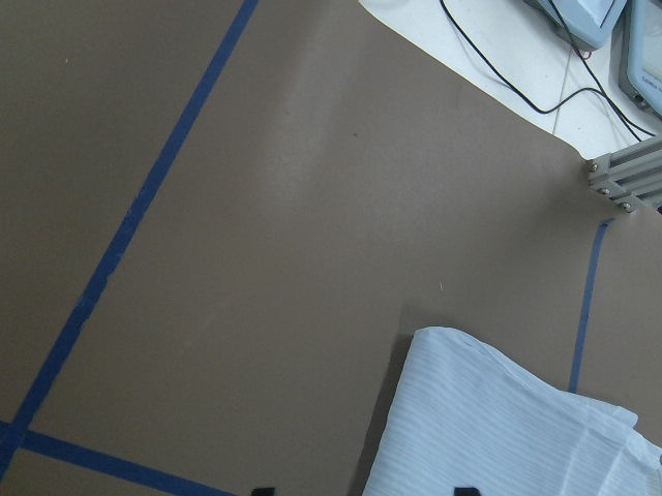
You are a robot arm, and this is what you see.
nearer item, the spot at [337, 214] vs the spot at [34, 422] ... The spot at [34, 422].
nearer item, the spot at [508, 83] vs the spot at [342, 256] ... The spot at [342, 256].
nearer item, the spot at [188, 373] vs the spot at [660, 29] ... The spot at [188, 373].
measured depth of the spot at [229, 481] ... 12.1 inches.
